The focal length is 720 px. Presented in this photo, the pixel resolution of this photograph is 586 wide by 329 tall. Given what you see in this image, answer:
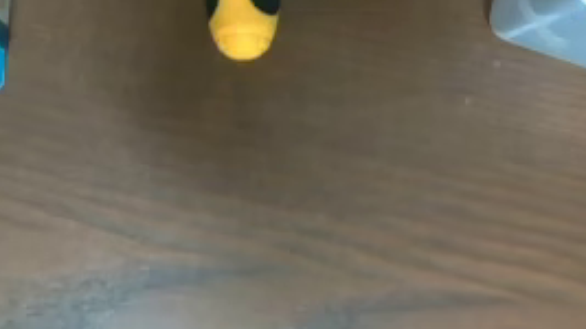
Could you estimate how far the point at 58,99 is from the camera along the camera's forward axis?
0.942 feet

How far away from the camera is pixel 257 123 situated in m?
0.296

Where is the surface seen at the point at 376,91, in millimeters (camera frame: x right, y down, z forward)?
(35, -31, 302)

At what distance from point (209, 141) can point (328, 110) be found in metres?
0.051

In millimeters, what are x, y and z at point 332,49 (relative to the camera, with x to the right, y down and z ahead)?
(17, -49, 301)

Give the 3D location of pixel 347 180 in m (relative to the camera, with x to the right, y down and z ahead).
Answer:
(0.023, 0.007, 0.299)

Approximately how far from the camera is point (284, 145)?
0.296 m

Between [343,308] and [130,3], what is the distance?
153 mm

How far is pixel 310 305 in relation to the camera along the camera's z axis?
11.59 inches

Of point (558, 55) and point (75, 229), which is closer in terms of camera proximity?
point (75, 229)

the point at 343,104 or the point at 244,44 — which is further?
the point at 343,104

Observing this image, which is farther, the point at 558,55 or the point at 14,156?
the point at 558,55

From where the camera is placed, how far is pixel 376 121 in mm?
301

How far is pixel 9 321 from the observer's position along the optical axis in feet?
0.923

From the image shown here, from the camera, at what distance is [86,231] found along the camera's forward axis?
11.26 inches

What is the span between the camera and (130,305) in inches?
11.29

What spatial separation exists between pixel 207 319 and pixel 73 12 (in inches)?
5.36

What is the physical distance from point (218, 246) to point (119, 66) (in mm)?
84

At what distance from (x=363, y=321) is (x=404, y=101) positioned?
0.306ft

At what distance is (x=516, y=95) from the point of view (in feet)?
1.012

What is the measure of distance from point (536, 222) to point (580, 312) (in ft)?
0.141
